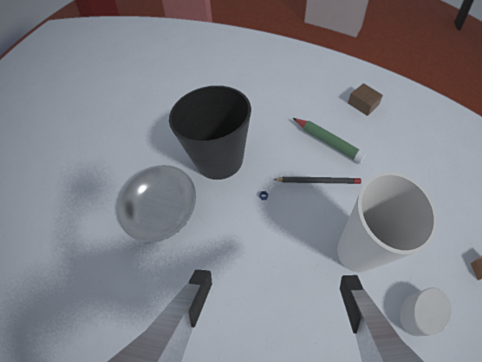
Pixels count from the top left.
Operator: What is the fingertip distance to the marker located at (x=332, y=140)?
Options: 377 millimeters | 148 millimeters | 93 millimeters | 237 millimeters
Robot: 237 millimeters
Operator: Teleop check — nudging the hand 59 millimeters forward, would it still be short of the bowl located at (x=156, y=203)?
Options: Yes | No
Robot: Yes
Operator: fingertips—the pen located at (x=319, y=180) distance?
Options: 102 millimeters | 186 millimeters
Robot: 186 millimeters
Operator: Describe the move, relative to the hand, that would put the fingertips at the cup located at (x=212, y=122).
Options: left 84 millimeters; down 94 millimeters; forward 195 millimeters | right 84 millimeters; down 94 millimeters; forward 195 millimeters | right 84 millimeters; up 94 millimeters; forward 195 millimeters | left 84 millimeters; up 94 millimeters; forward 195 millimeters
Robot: left 84 millimeters; up 94 millimeters; forward 195 millimeters
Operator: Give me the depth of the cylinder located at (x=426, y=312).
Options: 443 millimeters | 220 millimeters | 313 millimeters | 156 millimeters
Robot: 220 millimeters
